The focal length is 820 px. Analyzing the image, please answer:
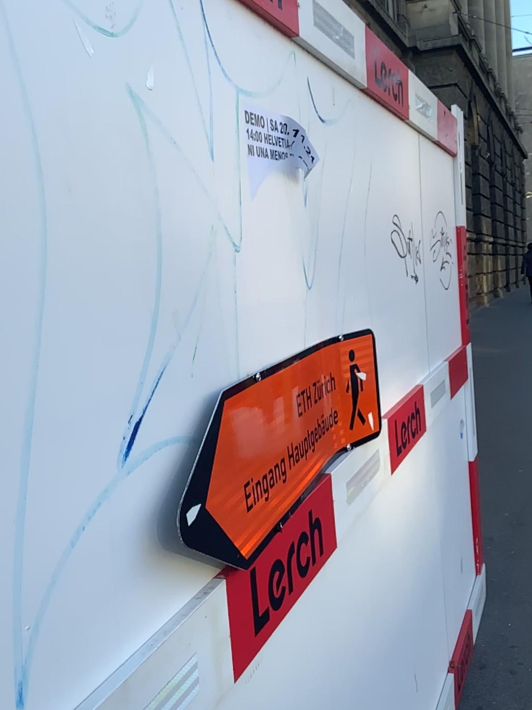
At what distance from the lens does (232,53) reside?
1.22 m

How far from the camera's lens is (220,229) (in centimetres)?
117

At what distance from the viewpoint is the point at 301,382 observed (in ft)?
4.74

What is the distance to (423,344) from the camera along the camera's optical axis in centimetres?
255

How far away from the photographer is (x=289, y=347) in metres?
1.44

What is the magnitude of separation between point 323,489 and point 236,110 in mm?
709

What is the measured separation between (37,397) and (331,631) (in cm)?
100

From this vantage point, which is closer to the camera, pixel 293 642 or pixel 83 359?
pixel 83 359

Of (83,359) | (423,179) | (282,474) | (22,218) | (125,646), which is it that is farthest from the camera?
(423,179)

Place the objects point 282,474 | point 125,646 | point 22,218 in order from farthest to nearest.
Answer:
point 282,474 → point 125,646 → point 22,218

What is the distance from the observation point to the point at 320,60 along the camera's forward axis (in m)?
1.61

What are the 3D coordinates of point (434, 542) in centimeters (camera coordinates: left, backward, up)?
(-54, -260, -60)

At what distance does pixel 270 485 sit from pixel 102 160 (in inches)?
23.4

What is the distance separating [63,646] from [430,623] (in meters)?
1.89

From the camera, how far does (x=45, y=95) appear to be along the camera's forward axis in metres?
0.79

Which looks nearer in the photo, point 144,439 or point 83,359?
point 83,359

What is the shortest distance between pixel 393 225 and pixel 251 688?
1306mm

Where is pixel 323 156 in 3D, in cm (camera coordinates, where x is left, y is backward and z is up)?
(-12, -162, 40)

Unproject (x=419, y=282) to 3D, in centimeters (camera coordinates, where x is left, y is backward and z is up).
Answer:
(-48, -252, 22)

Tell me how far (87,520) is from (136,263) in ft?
0.96

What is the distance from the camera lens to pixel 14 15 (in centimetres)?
76

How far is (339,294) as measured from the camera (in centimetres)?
171

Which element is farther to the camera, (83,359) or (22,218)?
(83,359)
